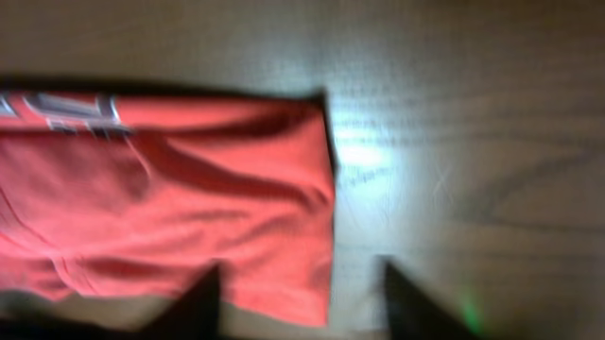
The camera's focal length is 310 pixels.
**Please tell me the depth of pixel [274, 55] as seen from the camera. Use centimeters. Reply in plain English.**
Relative to the camera, pixel [274, 55] sits at a depth of 12.9 centimeters.

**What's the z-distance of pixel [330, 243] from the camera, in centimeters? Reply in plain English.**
Pixel [330, 243] has a depth from the camera of 19.0 centimeters.

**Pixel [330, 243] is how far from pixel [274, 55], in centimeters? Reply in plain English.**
The distance of pixel [274, 55] from pixel [330, 243] is about 11.6 centimeters.

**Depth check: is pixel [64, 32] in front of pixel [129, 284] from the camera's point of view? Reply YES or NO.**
YES

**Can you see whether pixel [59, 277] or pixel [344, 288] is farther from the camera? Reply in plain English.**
Between pixel [344, 288] and pixel [59, 277], the one that lies farther from the camera is pixel [59, 277].

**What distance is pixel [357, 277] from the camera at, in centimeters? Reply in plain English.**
Pixel [357, 277] has a depth from the camera of 21.0 centimeters.

